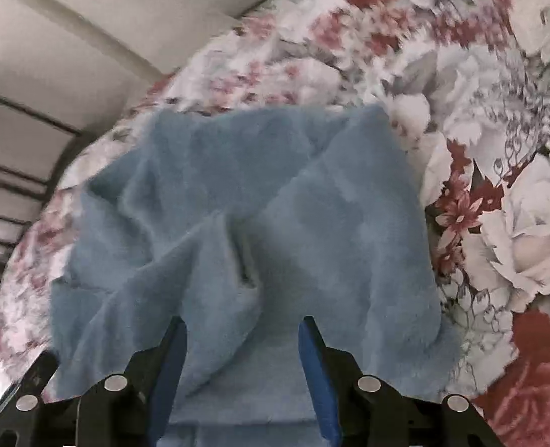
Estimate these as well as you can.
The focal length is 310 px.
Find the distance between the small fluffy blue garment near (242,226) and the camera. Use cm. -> Somewhere near 18.5 cm.
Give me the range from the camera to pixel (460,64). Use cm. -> Close to 14.3 cm.
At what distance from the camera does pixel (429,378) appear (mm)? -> Close to 108 mm.
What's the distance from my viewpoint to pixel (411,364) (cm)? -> I'd estimate 11.4 cm.
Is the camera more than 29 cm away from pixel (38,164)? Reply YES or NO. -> YES.
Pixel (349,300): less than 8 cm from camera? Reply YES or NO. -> NO.
